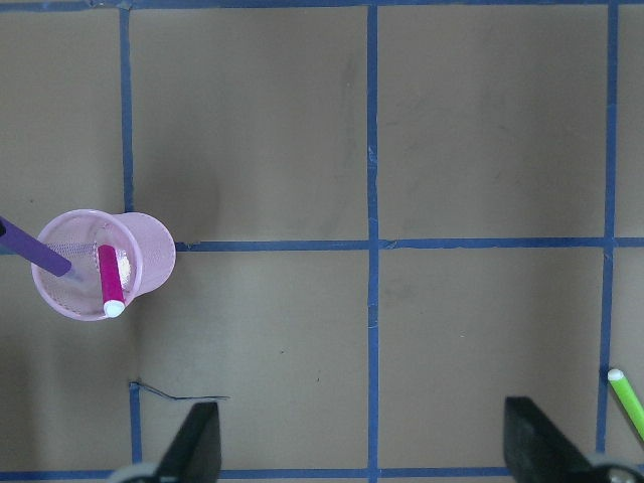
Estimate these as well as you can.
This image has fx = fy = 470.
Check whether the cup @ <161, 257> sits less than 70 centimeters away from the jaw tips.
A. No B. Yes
B.

